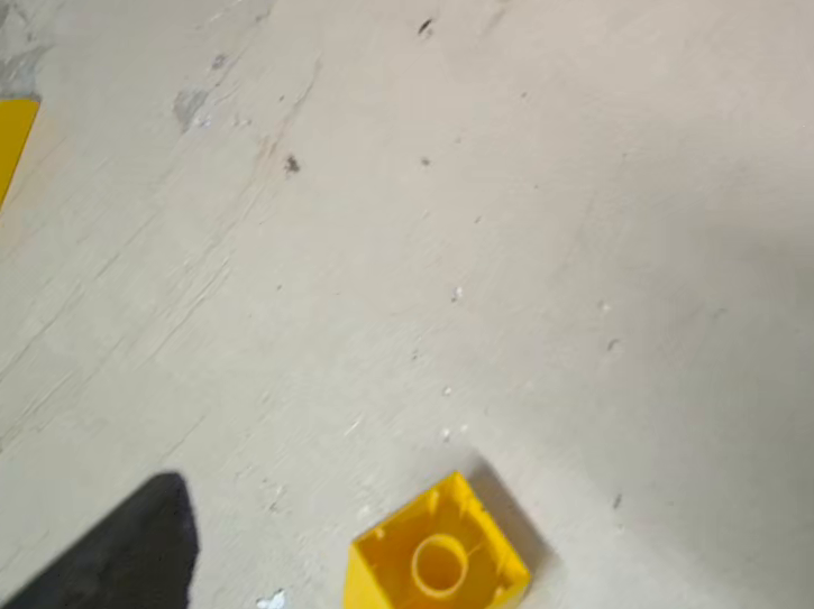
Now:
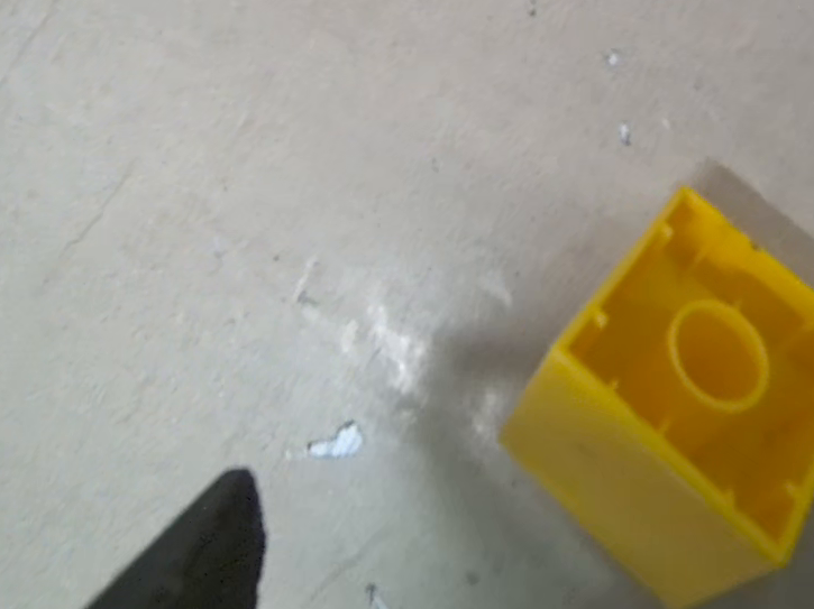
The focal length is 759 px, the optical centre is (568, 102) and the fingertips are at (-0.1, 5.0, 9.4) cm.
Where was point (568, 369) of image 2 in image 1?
[354, 558]
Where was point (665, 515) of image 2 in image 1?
out of view
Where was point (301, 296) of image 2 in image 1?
[272, 506]
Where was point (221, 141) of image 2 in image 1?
[251, 407]
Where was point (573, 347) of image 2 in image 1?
[360, 545]
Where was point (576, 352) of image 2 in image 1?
[360, 549]
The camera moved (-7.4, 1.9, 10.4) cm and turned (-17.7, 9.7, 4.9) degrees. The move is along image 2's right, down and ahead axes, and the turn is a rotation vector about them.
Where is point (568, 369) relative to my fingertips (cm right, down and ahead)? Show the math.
Match in image 1: (354, 558)
Lens distortion: small
With the camera's turn undone = (354, 558) rotated by (17.7, -9.7, -4.9) degrees = (273, 317)
Shift in x = 273 - 568 = -295 px
Pixels from centre = 273 - 568 = -295 px
Depth = (focal length · move right - pixels from centre · move ahead) / shift = (759 · (-7.4) - (-295) · 10.4) / (-295) = (-5616.6 - (-3068)) / (-295) = -2548.6 / (-295) = 8.6 cm
Right of the camera = (x - centre x) · depth / focal length = (568 - 568) · 8.6 / 759 = 0.0 cm
Down from the camera = (y - centre y) · depth / focal length = (369 - 102) · 8.6 / 759 = 3.0 cm
From the fingertips = (right, down, depth) - fingertips = (0.0, 3.0, 8.6) - (-0.1, 5.0, 9.4) = (0.1, -2.0, -0.8) cm
If I closed now, would that point be between the fingertips? no
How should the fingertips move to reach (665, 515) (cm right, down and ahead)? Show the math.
Match in image 1: out of view, so can't triangulate
Estimated depth ≈ 8.6 cm
Right of the camera ≈ 1.1 cm
Down from the camera ≈ 4.4 cm
From the fingertips = (right, down, depth) - fingertips = (1.1, 4.4, 8.6) - (-0.1, 5.0, 9.4) = (1.2, -0.6, -0.8) cm
If I closed now, would that point be between the fingertips? yes
